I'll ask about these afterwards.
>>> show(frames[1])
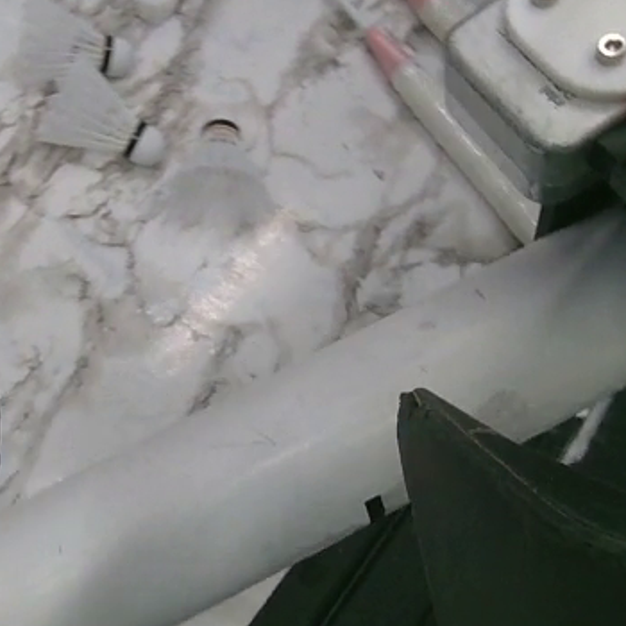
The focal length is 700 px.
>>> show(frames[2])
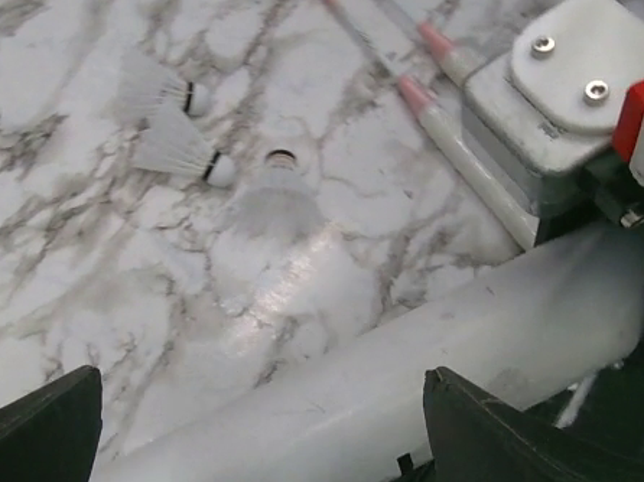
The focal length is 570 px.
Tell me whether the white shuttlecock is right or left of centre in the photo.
Left
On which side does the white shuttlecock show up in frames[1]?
Left
